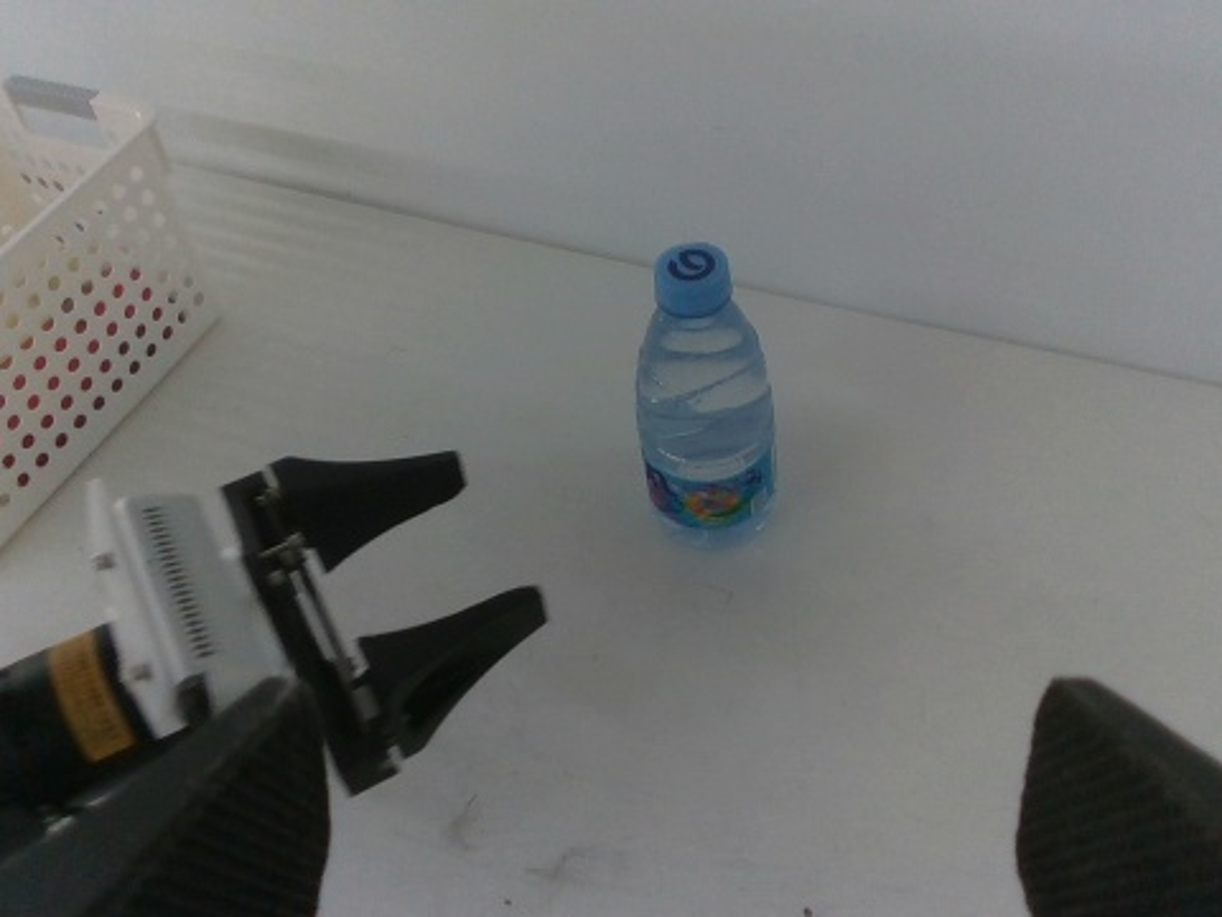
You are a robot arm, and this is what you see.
Operator: I'm curious how wide the blue cap is. No need to be exact.
Robot: 3 centimetres
Operator: I'm curious how wide the bottle is. No need to be exact.
Robot: 6 centimetres
Operator: What distance is the bottle from the camera at? No need to be exact.
Robot: 51 centimetres
Operator: camera to the blue cap distance pls
No need to be exact.
Robot: 47 centimetres
